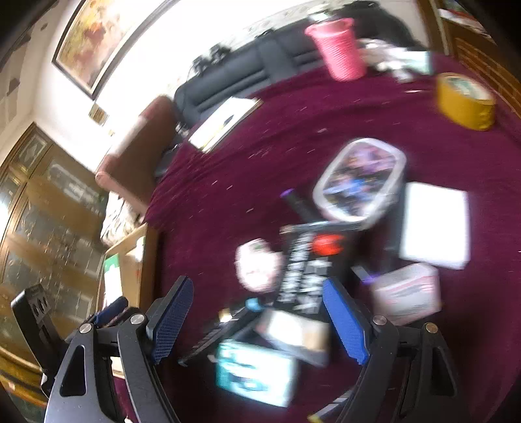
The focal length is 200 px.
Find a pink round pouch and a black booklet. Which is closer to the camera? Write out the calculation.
Pink round pouch: at (257, 264), depth ~ 20.0 cm
Black booklet: at (309, 270), depth ~ 15.3 cm
Depths: 15.3 < 20.0
Closer: black booklet
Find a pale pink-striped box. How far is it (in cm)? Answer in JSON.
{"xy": [407, 293], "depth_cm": 10.4}
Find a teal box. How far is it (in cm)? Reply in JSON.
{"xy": [254, 371], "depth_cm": 14.8}
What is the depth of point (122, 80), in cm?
122.7
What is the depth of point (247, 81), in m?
1.094
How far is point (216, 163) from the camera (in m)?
0.404
